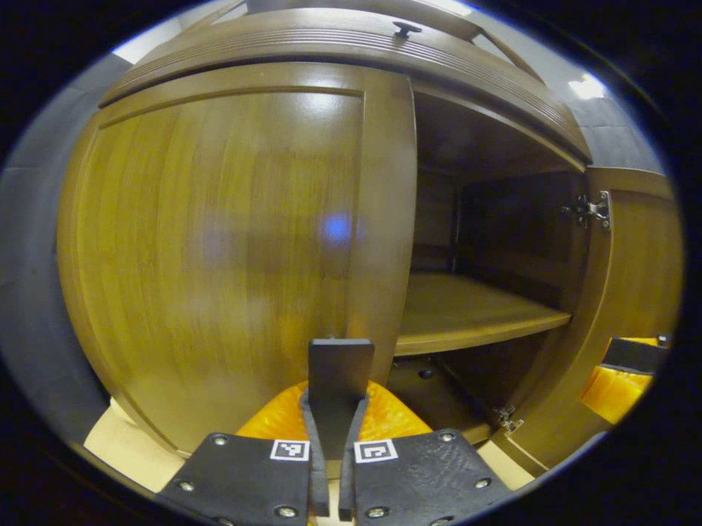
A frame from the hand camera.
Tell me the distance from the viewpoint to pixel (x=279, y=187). About 118 millimetres
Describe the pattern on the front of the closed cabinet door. It has a vertical wood grain with streaks of lighter and darker brown.
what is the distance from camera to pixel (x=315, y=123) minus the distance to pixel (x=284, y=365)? About -29 millimetres
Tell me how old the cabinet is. Can't tell from the photo
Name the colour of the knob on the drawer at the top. Black
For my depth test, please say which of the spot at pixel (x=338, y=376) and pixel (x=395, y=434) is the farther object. The spot at pixel (x=338, y=376)
